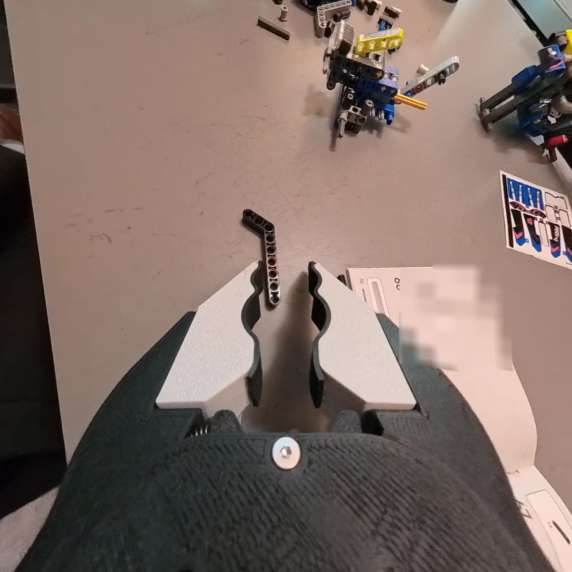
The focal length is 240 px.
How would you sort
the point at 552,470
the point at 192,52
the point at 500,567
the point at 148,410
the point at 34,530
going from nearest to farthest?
the point at 500,567 → the point at 148,410 → the point at 34,530 → the point at 552,470 → the point at 192,52

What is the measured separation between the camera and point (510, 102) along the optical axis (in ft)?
0.75

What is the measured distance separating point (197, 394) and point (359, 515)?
4.4 centimetres

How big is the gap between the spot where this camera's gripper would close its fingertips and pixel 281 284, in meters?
0.01

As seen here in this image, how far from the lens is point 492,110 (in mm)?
245

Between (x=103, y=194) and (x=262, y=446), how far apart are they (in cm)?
17.3

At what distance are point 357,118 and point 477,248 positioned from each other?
145 millimetres

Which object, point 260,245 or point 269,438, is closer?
point 269,438

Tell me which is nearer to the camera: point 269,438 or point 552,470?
point 269,438

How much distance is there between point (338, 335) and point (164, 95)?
21.7 cm

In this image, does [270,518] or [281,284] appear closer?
[270,518]

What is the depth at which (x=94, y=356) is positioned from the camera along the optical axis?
0.12m

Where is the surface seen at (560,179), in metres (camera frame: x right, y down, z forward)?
(0.283, -0.110, 0.247)

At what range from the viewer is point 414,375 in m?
0.07

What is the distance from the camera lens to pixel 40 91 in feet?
0.53

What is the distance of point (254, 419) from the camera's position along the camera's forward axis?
13.1 cm

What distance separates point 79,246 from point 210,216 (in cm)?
7.6

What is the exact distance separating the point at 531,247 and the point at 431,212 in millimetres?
98

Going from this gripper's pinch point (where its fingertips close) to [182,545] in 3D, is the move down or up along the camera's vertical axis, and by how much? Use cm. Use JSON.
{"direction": "down", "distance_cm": 5.6}

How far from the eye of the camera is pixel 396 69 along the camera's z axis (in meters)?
0.19

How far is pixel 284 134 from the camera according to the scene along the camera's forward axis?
0.19 metres

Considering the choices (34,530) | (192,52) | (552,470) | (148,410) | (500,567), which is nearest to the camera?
(500,567)

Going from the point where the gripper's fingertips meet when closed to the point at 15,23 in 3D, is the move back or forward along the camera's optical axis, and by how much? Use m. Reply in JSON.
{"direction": "forward", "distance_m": 0.019}

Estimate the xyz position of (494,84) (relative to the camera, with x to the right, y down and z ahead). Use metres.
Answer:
(0.236, -0.229, 0.273)

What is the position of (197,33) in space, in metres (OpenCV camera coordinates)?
(-0.076, -0.216, 0.205)

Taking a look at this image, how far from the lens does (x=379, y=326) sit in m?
0.09

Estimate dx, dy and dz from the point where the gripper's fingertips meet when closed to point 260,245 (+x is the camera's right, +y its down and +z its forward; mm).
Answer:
(-17, -13, 8)
